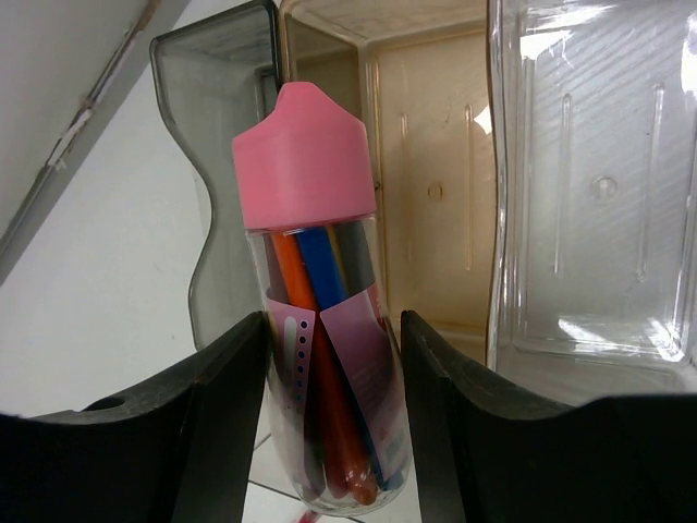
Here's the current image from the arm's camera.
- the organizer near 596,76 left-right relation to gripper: right
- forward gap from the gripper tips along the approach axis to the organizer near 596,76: 0.087 metres
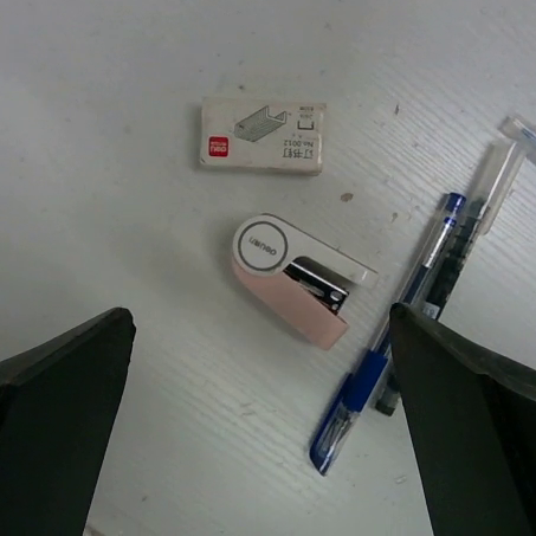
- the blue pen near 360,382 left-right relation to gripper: right
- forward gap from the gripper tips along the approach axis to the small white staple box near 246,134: 0.091 metres
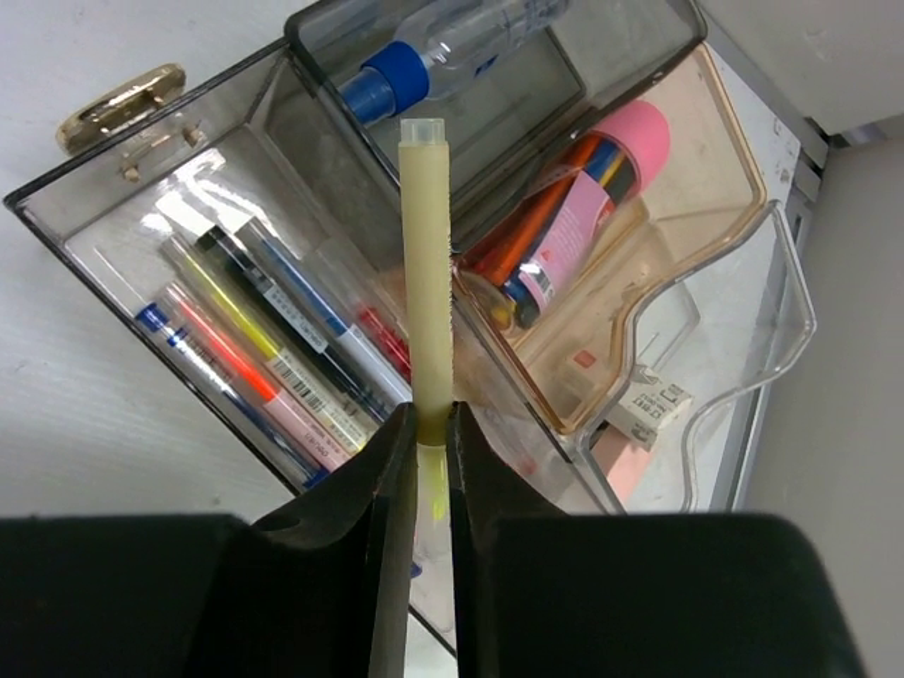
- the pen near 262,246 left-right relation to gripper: left
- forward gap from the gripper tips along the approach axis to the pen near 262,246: 0.076 metres
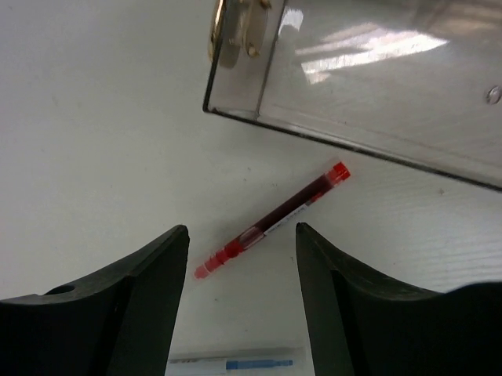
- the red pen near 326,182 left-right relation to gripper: right
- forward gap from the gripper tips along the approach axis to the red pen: 0.030 metres
